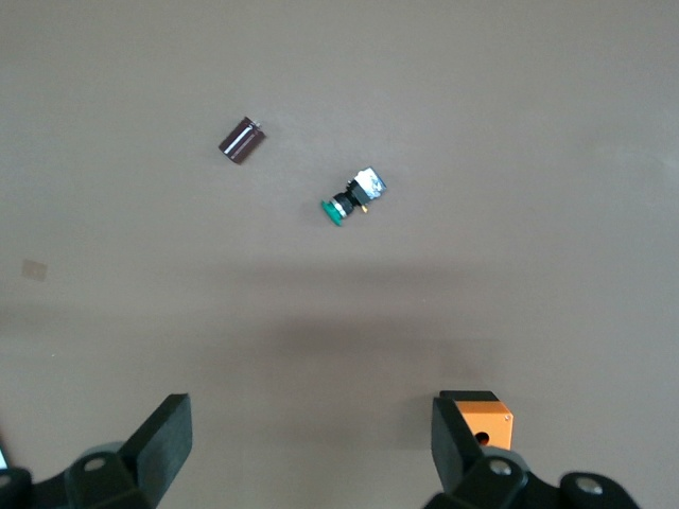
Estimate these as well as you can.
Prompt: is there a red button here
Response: Nope.

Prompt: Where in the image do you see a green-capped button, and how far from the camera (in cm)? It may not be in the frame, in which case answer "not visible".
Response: 349,200, 50.5 cm

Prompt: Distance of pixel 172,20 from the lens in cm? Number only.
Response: 49.2

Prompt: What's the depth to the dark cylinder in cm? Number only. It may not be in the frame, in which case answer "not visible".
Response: 49.0

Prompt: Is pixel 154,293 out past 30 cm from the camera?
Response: Yep.

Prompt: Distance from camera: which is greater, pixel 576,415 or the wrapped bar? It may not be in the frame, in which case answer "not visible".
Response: not visible

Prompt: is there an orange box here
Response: Yep.

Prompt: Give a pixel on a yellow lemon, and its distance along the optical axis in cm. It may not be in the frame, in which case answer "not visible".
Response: not visible

